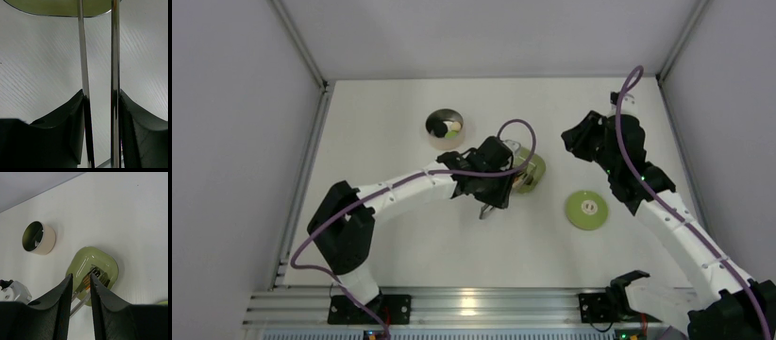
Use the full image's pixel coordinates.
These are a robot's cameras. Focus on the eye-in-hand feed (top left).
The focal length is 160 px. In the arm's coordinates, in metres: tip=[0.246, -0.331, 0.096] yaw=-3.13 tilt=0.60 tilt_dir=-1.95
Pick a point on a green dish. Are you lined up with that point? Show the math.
Green dish: pixel (30, 1)
Where the gripper would land, going straight down: (88, 69)
Offset right in the image ≈ -0.061 m
Offset up in the image ≈ 0.088 m
Image right, in the arm's axes = (cos(yaw), sin(yaw)) = (cos(-3.13), sin(-3.13)) = (-1.000, -0.012)
Image up, in the arm's axes = (-sin(yaw), cos(yaw)) = (0.012, -1.000)
Move = offset right * image right + offset up * image up = -0.061 * (-1.000, -0.012) + 0.088 * (0.012, -1.000) = (0.062, -0.087) m
New position = tip + move = (0.246, -0.331) + (0.062, -0.087) = (0.308, -0.418) m
Length of the move = sqrt(0.062^2 + (-0.087)^2) = 0.107 m
Lined up (within 0.02 m)? 0.107 >= 0.02, so no
